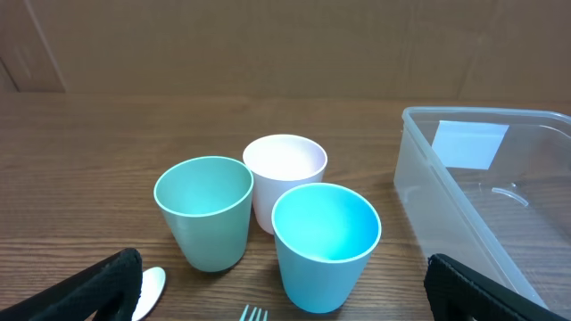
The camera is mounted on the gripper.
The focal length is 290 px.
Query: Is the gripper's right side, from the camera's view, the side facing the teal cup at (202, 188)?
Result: no
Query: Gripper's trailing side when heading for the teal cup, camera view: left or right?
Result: right
